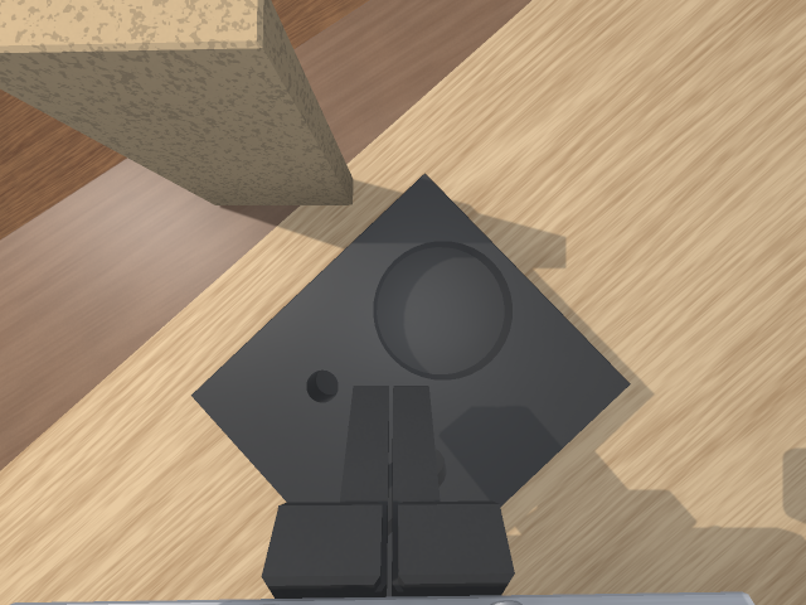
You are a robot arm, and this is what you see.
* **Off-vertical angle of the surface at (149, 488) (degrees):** 90
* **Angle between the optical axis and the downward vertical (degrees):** 3
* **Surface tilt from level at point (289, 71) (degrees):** 90
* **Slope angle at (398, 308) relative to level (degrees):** 0
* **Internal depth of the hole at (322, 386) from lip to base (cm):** 1.4
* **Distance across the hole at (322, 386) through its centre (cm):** 1.2
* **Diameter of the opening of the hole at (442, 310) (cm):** 5.3
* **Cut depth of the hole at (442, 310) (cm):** 1.3
